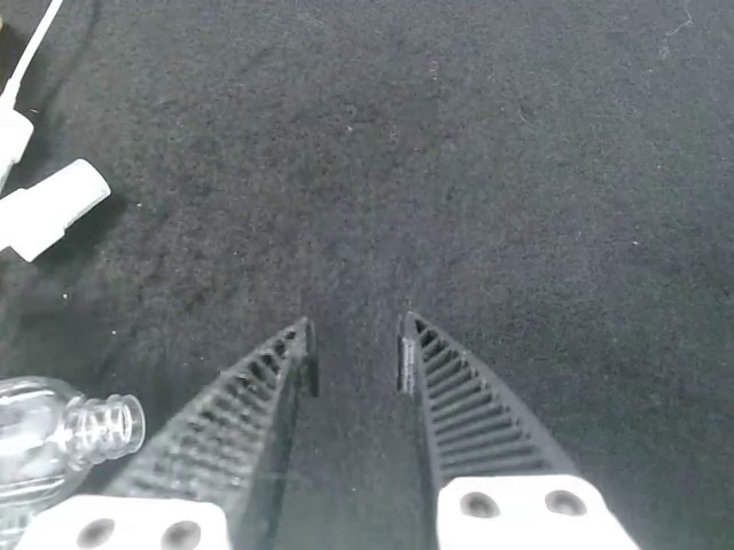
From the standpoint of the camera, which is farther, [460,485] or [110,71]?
[110,71]

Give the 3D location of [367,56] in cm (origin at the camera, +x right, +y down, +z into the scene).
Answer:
(-0.4, -10.0, 23.7)

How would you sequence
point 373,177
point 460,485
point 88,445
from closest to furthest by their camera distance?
1. point 460,485
2. point 88,445
3. point 373,177

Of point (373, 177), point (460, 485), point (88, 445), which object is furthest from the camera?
point (373, 177)

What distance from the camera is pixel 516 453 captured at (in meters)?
0.097

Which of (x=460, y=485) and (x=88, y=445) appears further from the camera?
(x=88, y=445)

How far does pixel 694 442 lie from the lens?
17.4 cm

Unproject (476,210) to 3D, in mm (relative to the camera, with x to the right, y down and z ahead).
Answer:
(40, -26, 208)

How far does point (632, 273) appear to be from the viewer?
0.196 m

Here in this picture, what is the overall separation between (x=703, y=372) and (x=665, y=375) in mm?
13

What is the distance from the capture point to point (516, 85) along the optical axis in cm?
22.9

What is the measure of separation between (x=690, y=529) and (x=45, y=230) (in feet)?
0.814

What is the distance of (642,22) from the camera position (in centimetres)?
23.8

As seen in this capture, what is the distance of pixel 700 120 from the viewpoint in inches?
8.62

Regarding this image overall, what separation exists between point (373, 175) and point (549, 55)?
3.92 inches

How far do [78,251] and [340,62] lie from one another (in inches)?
5.44

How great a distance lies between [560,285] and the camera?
0.641 feet

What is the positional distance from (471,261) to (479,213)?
0.021 metres

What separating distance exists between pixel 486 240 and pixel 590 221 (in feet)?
0.136

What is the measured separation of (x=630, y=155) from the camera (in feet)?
0.703

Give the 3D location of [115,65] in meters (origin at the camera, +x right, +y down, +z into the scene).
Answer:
(-0.121, -0.097, 0.241)

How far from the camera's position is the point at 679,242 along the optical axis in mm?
200
